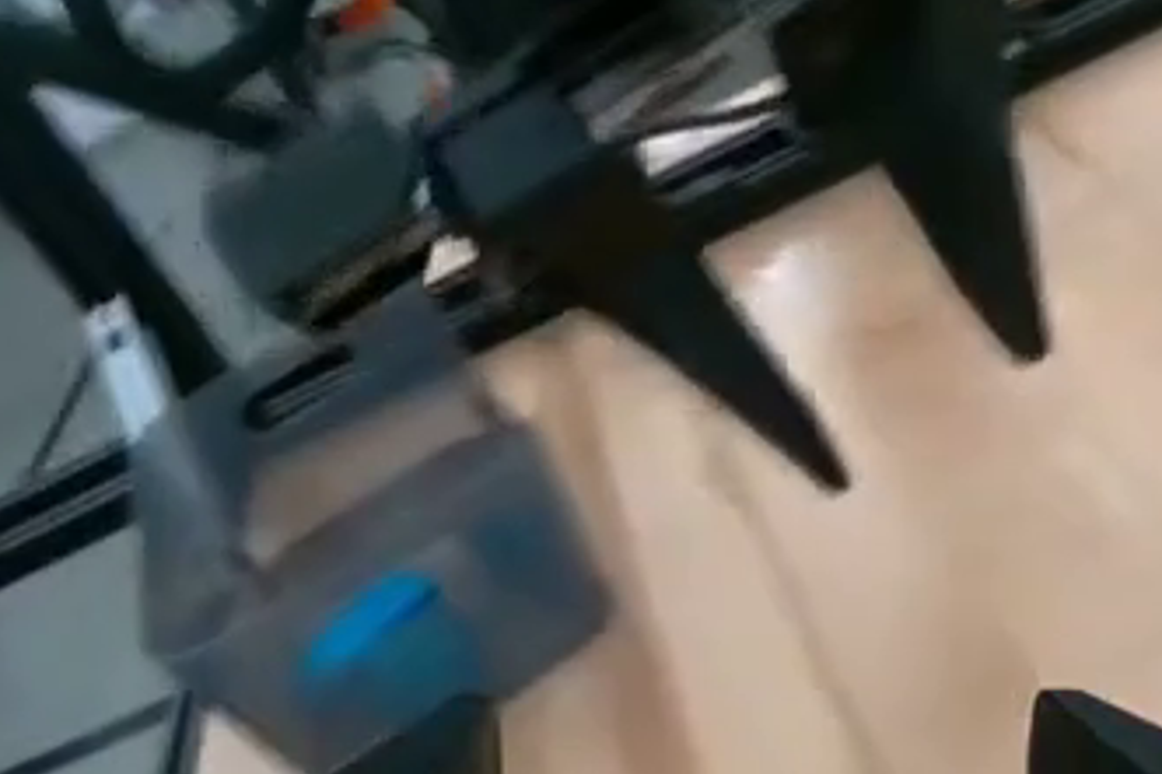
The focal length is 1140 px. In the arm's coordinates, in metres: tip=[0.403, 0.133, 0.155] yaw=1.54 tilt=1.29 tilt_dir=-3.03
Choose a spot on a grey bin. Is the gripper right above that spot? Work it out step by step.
Grey bin: at (372, 583)
Spot straight below the gripper: below the image
Error right in the image ≈ -0.144 m
Error up in the image ≈ 0.179 m
Image right, in the arm's axes = (cos(yaw), sin(yaw)) = (cos(1.54), sin(1.54)) = (0.031, 1.000)
Image up, in the arm's axes = (-sin(yaw), cos(yaw)) = (-1.000, 0.031)
Move = error right × image right + error up × image up = -0.144 × (0.031, 1.000) + 0.179 × (-1.000, 0.031) = (-0.183, -0.138) m
Goal = tip + move = (0.403, 0.133) + (-0.183, -0.138) = (0.220, -0.005) m
Length of the move = √((-0.183)² + (-0.138)²) = 0.229 m
Lined up (within 0.02 m)? 0.229 ≥ 0.02, so no
